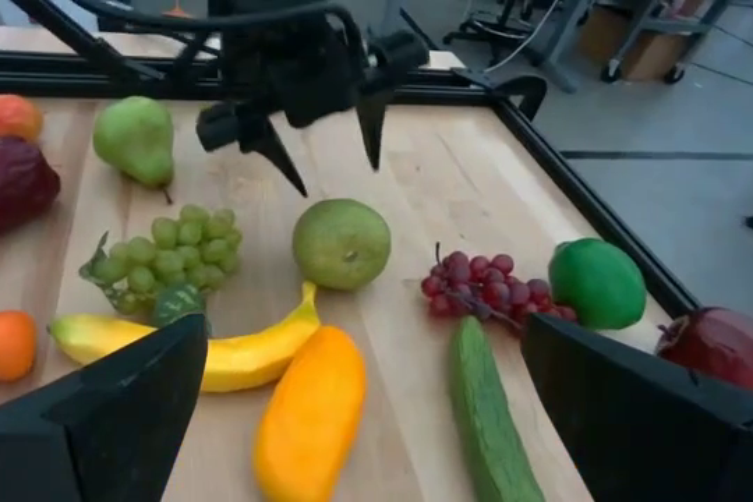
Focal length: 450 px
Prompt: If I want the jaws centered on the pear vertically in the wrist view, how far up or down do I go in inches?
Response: Up: 0.9 inches.

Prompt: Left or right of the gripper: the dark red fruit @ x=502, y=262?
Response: Right.

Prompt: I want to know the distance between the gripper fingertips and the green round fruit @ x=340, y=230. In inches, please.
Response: 9.4 inches.

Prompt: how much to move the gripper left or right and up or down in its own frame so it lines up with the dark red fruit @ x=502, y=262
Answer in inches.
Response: Right: 5.6 inches, then down: 3.3 inches.

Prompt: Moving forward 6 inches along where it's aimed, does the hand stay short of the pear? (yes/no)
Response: Yes.

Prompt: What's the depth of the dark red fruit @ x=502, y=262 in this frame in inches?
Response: 14.7 inches.

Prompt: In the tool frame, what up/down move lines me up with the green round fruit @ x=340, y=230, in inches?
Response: Down: 2.0 inches.

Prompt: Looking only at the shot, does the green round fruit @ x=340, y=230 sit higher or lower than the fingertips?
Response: Higher.

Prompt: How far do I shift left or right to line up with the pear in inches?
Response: Left: 7.1 inches.

